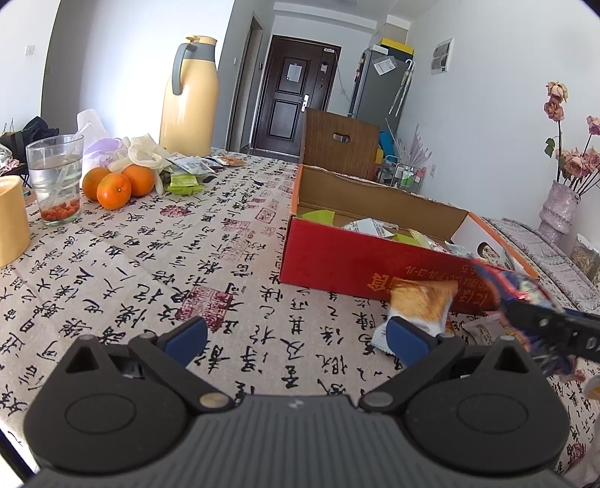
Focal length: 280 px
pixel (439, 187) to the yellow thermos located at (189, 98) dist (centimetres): 176.9
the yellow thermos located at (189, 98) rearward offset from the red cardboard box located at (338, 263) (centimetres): 28.6
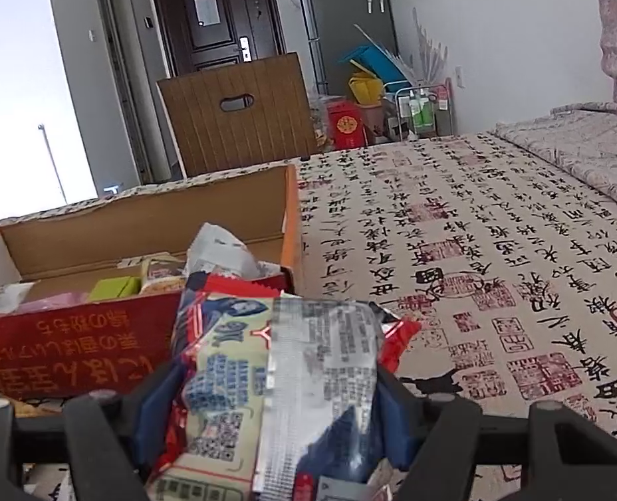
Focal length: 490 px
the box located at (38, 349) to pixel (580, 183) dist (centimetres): 53.0
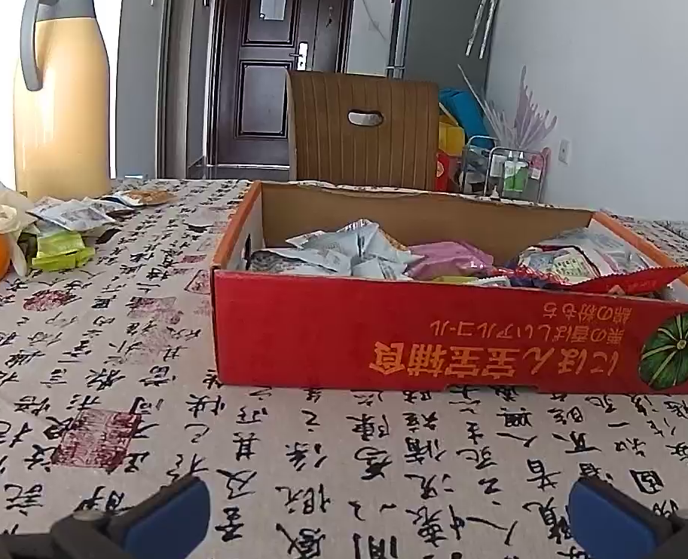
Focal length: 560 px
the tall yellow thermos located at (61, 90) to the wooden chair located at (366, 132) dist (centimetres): 84.4
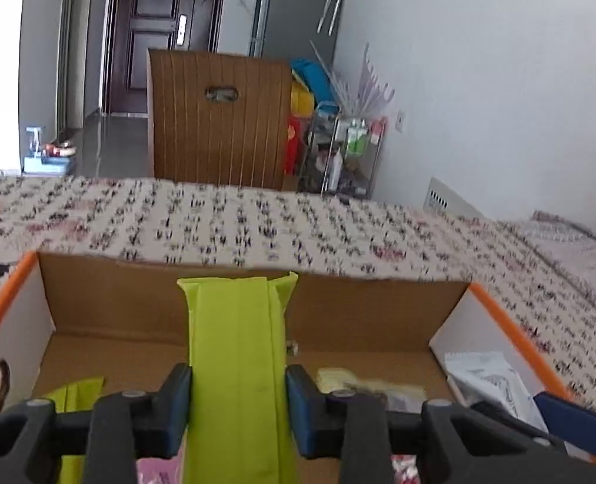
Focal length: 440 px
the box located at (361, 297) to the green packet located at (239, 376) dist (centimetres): 19.5
